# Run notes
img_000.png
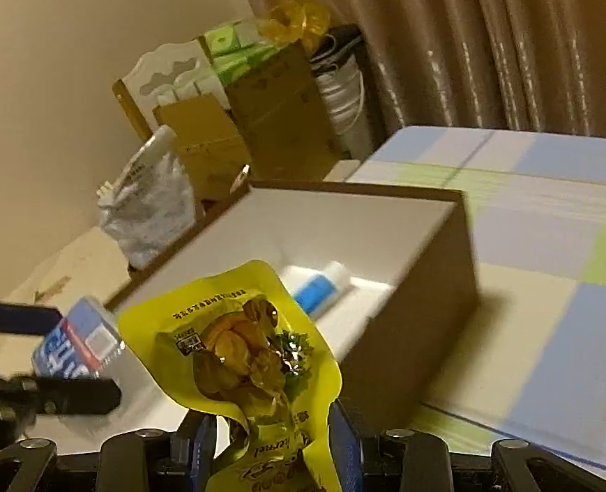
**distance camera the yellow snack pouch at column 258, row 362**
0.133 m.

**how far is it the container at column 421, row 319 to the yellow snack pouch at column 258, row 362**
0.246 m.

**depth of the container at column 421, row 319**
0.359 m.

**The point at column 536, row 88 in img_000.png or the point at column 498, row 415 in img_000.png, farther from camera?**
The point at column 536, row 88 in img_000.png.

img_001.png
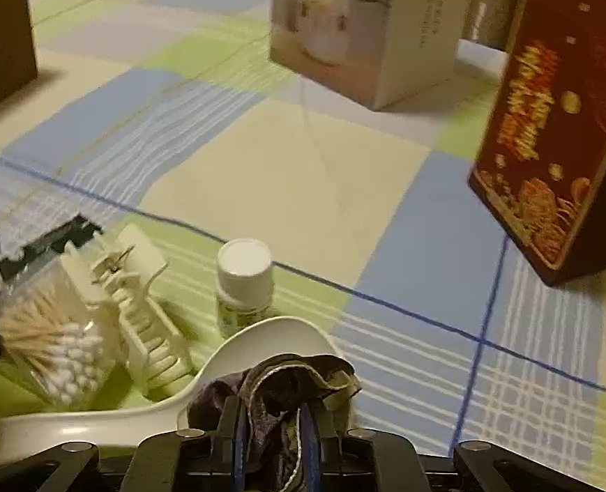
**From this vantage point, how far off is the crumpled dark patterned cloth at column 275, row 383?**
0.122 m.

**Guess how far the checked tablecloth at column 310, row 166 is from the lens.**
0.354 m.

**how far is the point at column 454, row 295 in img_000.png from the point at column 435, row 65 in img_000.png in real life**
1.230 m.

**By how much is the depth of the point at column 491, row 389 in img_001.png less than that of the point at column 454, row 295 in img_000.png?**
0.158 m.

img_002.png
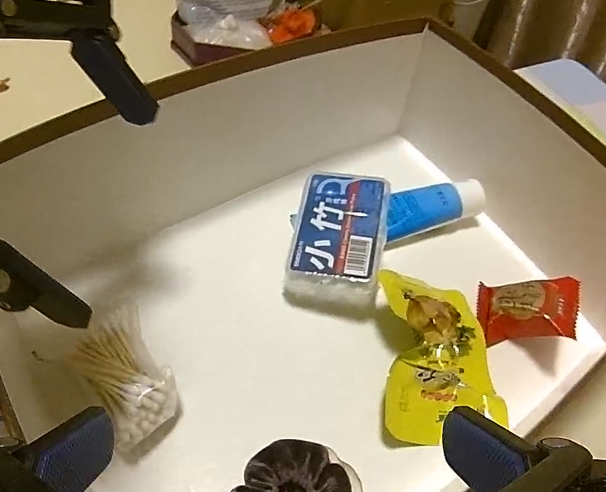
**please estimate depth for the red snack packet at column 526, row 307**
0.286 m.

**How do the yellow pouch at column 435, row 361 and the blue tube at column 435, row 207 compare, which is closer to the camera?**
The yellow pouch.

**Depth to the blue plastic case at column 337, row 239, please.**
0.293 m.

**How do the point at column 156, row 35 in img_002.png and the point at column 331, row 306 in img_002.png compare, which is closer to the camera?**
The point at column 331, row 306 in img_002.png.

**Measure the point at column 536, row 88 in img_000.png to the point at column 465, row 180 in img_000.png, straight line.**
0.916 m.

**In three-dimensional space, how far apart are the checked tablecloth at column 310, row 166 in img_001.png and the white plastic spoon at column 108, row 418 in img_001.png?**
0.222 m.

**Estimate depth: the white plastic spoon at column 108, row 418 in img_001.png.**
0.188 m.

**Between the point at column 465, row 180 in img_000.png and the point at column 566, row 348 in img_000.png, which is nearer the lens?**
The point at column 566, row 348 in img_000.png.

